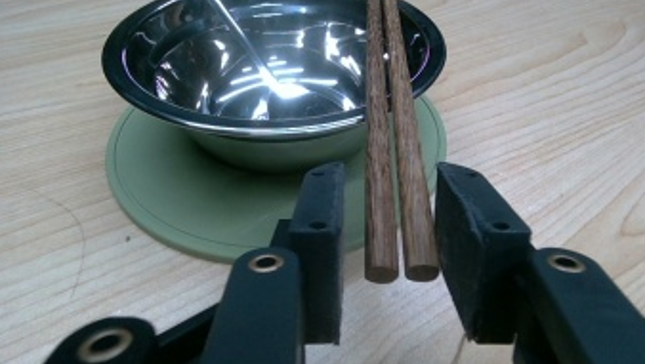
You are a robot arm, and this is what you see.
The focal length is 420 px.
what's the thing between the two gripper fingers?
a pair of brown wooden chopsticks
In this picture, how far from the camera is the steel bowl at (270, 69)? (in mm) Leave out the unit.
215
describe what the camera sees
A shiny metal bowl sits on a round green mat on a light wood-grain table, with two wooden chopsticks lying across its rim and black gripper fingers on either side of their near ends.
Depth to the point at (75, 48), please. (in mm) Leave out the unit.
270
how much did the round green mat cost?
can't tell from the photo
